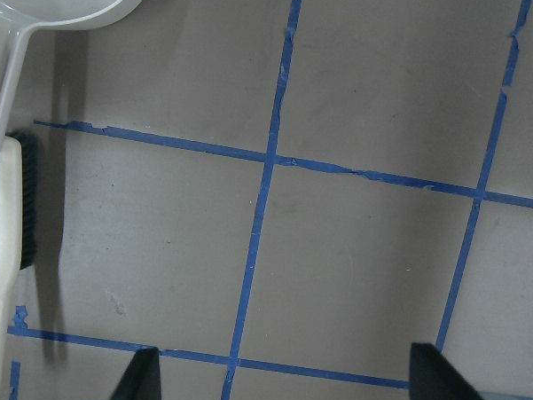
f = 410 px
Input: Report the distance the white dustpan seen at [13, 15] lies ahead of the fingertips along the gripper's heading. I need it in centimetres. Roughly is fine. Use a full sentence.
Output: In the gripper's forward direction, the gap from the tips to the white dustpan seen at [13, 15] measures 25 cm.
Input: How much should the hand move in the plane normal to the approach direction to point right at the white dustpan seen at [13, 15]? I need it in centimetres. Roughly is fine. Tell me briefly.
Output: Move 24 cm to the left and 21 cm up.
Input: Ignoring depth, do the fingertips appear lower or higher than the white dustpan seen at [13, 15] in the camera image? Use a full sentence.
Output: In the camera image, the fingertips appear lower than the white dustpan seen at [13, 15].
